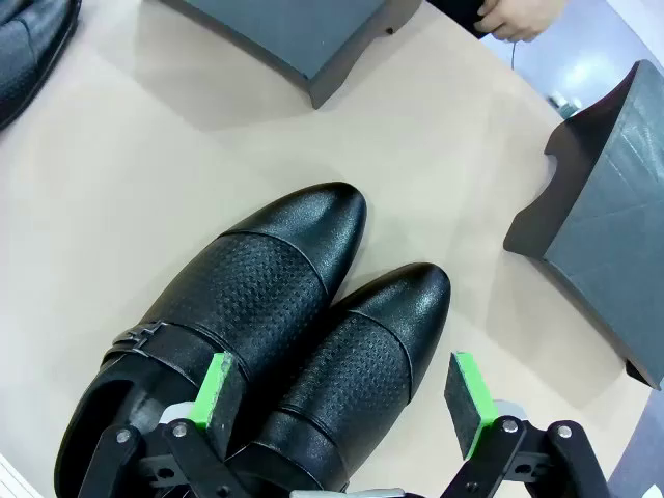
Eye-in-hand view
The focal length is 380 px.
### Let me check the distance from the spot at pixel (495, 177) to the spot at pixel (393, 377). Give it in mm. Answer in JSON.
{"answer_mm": 195}

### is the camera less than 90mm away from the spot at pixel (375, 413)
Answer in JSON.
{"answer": false}

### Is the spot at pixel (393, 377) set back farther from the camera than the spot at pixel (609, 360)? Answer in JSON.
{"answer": false}

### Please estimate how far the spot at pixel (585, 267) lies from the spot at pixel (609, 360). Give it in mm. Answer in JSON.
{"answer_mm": 151}

